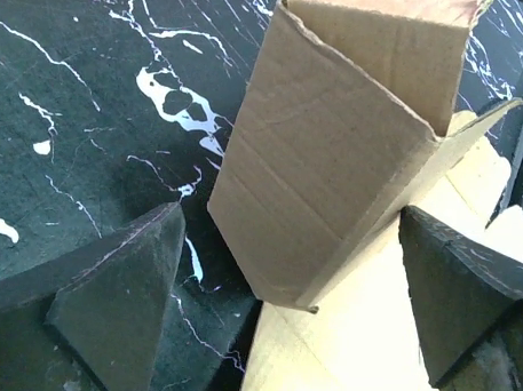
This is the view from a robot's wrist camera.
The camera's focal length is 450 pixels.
Q1. Suppose the cardboard @ [341, 367] gets flicked horizontally so it leaves the picture as soon as possible. Does it go right or left?
1. right 2. left
A1. 1

Q2. If you faced the camera, which of your ears, right or left, would be nearer to the cardboard @ [341, 367]?
1. left 2. right
A2. 1

